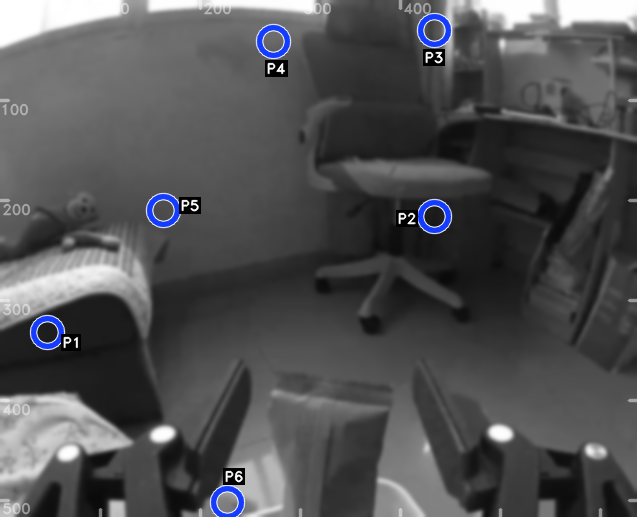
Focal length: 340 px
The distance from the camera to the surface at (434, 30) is one hundred eleven centimetres.
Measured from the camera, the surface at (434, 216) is one hundred thirty-nine centimetres away.
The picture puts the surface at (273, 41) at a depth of one hundred nine centimetres.
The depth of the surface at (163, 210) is one hundred twelve centimetres.
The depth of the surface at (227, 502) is thirty-seven centimetres.
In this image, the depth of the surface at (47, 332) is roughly forty-eight centimetres.
